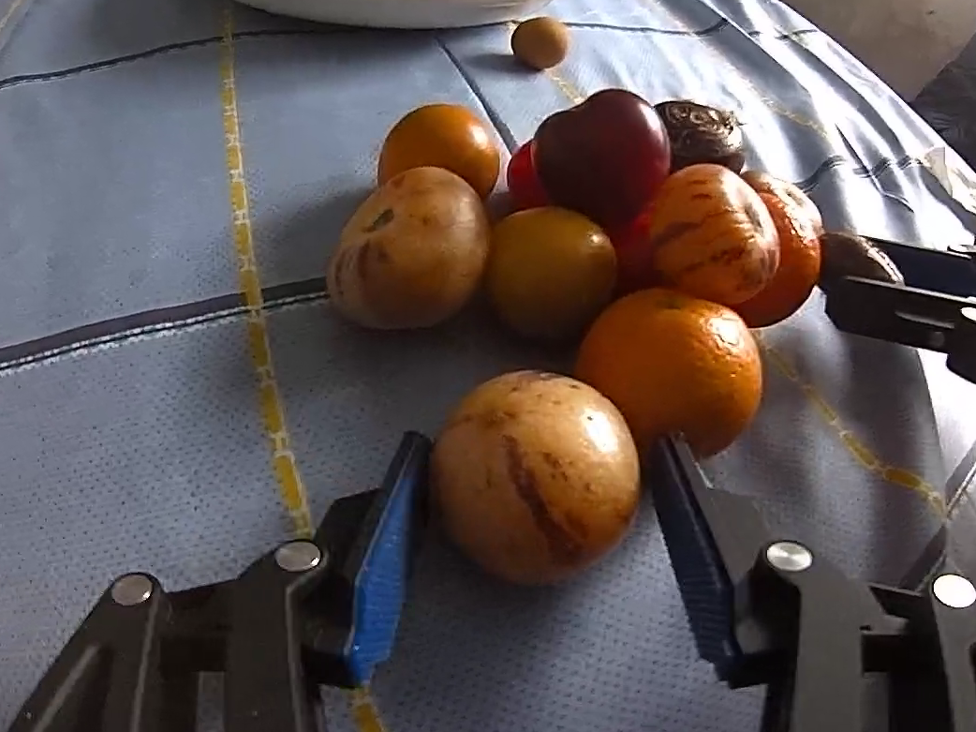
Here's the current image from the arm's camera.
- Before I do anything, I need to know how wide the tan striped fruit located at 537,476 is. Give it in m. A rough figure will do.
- 0.04 metres
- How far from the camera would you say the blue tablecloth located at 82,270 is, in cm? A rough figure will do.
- 14 centimetres
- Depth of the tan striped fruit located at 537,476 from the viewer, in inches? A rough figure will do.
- 4 inches
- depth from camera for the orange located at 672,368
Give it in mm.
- 124 millimetres
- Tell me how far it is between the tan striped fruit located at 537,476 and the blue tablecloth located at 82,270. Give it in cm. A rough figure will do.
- 15 centimetres
